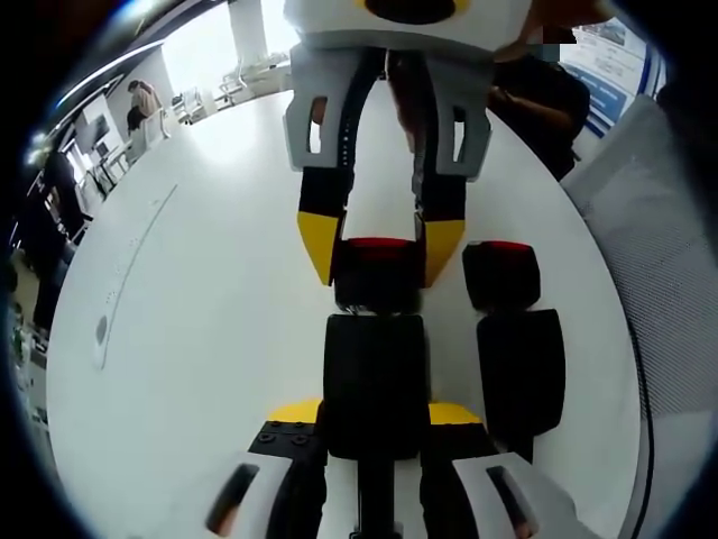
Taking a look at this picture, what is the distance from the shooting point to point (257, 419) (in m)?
0.115

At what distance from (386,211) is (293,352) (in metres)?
0.130

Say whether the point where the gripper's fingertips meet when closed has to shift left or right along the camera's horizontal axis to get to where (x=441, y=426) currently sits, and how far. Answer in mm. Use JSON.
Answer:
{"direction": "right", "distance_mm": 24}

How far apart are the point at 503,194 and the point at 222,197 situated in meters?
0.302

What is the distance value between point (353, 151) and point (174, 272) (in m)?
0.196

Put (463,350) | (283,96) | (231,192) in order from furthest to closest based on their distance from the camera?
1. (283,96)
2. (231,192)
3. (463,350)

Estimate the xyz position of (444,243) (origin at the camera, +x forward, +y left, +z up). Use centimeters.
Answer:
(11.8, -3.9, 2.2)

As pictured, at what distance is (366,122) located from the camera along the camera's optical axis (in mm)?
289

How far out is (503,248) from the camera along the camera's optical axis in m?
0.136

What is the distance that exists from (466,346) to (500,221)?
0.123 metres

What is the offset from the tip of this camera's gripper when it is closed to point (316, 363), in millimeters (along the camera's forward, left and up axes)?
(17, 35, 13)

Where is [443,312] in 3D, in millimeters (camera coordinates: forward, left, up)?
(146, -47, -17)

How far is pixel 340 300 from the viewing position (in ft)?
0.431

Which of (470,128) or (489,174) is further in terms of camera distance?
(489,174)

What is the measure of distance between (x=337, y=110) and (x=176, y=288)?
192 mm

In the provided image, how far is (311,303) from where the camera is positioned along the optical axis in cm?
15.1

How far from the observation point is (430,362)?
0.131 metres

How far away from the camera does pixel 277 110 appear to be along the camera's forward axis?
355 mm

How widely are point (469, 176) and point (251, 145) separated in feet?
1.062

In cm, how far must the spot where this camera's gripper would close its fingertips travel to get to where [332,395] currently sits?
2.6

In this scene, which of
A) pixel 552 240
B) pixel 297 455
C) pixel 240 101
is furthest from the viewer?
pixel 240 101

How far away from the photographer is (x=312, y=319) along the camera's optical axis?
146 mm

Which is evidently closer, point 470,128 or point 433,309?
point 470,128

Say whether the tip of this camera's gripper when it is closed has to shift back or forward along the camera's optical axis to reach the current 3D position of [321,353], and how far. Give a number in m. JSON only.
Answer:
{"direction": "forward", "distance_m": 0.020}

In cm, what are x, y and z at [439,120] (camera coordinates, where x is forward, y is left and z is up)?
(8.6, -3.1, 7.5)

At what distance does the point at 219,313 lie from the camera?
148 mm
